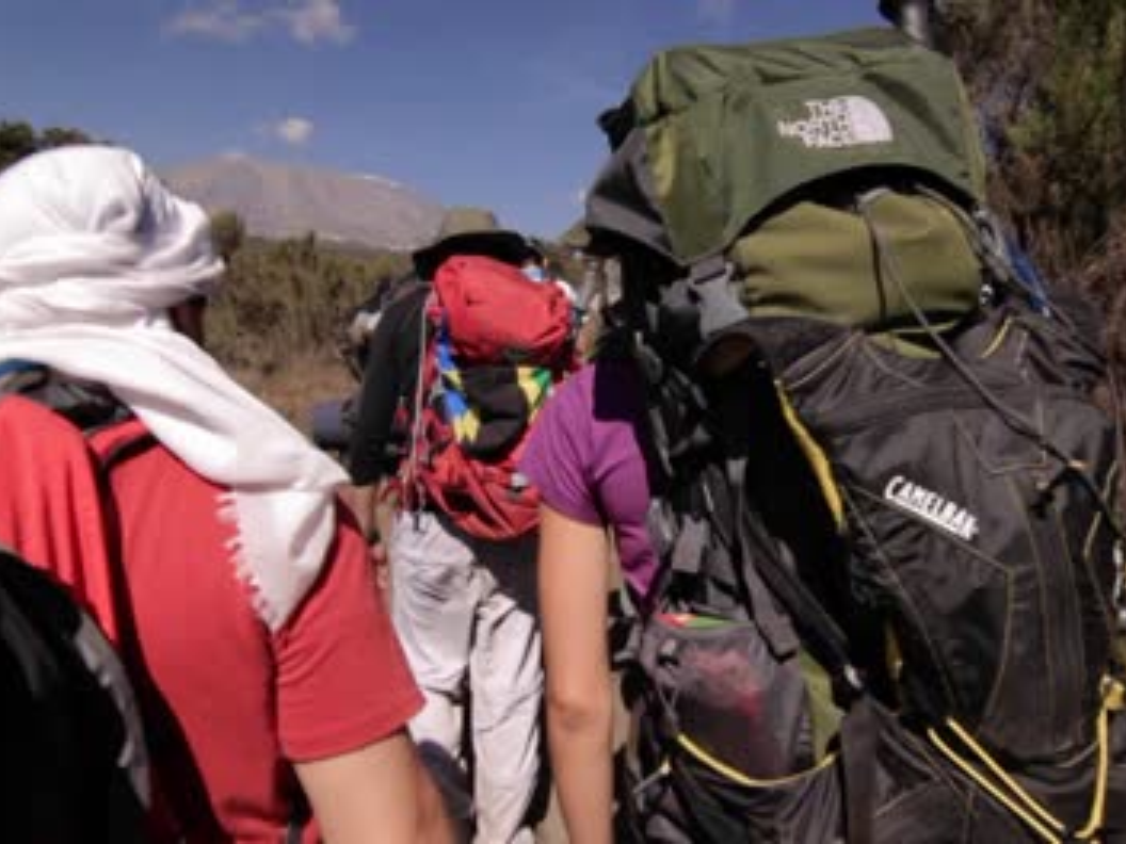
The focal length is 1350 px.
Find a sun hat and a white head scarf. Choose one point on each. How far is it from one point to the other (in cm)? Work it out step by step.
Sun hat: at (471, 241), depth ≈ 299.7 cm
White head scarf: at (113, 327), depth ≈ 123.3 cm
Gap in the image plane ≈ 36.8 cm
Depth gap = 299.7 − 123.3 = 176.4 cm
Total distance = √(gap in the image plane² + depth gap²) = √(36.8² + 176.4²) = 180.2 cm
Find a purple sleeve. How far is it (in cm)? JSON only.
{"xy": [564, 452], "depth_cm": 161.3}
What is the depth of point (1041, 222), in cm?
252.1
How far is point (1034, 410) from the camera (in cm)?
135.1
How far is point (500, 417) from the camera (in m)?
2.657
